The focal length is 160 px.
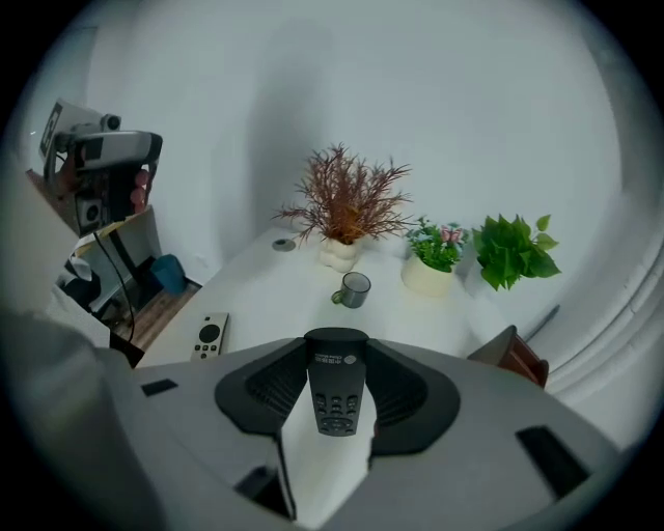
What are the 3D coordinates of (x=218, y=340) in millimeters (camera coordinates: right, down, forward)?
(-175, 115, 192)

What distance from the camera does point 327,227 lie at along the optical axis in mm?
333

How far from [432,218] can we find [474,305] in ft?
0.957

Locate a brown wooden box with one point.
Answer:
[514, 357]

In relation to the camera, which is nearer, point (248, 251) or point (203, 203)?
point (248, 251)

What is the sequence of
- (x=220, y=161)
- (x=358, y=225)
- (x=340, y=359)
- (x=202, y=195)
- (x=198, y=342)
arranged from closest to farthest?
(x=340, y=359), (x=198, y=342), (x=358, y=225), (x=220, y=161), (x=202, y=195)

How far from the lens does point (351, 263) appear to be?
381 mm

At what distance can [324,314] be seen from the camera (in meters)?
0.289

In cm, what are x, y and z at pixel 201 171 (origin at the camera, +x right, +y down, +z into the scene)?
(-55.3, -38.9, 48.3)

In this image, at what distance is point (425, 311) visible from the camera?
1.085ft

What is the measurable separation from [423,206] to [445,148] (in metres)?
0.169

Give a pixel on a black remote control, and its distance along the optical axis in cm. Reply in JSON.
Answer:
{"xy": [335, 399], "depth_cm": 10.3}

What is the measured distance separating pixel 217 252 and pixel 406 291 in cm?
92.7

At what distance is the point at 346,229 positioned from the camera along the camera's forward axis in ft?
1.014

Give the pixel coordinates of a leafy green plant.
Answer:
[517, 249]

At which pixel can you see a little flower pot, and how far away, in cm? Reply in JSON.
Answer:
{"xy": [437, 259], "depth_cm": 33.2}

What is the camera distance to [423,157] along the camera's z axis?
0.327m

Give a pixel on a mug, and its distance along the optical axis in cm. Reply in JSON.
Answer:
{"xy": [355, 290], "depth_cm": 28.2}

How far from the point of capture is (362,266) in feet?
1.417

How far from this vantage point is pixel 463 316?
330 mm

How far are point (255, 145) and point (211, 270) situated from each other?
0.866 metres

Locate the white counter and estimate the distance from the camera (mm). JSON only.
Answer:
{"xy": [271, 302], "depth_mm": 290}
